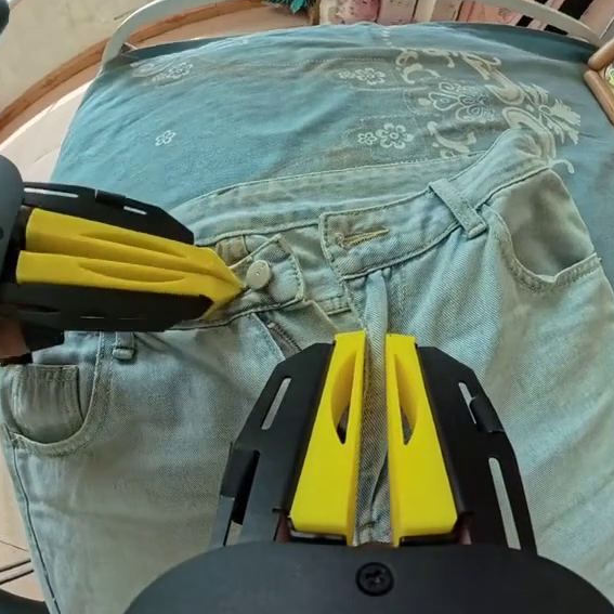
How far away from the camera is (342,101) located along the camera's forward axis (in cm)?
26.4

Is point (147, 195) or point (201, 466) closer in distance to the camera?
point (201, 466)

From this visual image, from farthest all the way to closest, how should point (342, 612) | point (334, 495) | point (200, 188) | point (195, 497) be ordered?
point (200, 188), point (195, 497), point (334, 495), point (342, 612)

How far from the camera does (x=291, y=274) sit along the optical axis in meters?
0.187

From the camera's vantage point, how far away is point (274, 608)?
36mm

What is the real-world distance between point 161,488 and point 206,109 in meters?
0.333

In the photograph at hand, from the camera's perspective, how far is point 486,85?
26.9 cm

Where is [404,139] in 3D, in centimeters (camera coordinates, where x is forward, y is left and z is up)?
(24.2, -7.9, 15.3)

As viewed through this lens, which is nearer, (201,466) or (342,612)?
(342,612)

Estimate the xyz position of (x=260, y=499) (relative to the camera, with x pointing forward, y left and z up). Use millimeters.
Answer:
(61, 13, -43)

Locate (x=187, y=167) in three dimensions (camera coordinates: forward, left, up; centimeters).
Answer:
(25.1, 10.9, 12.3)

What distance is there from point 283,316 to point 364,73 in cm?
29.1

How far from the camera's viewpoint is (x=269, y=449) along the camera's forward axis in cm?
7.3

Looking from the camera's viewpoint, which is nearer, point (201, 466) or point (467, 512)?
point (467, 512)

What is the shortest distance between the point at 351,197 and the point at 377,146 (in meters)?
0.069

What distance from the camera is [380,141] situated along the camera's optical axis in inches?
9.54

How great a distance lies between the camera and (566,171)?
220 millimetres

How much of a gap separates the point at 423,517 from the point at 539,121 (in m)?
0.406

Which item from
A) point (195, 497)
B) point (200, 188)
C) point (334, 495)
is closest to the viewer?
point (334, 495)

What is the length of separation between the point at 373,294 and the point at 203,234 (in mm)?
123

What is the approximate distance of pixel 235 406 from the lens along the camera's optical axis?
0.172 metres

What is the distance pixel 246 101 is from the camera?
276 millimetres

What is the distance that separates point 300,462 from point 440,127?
302 mm
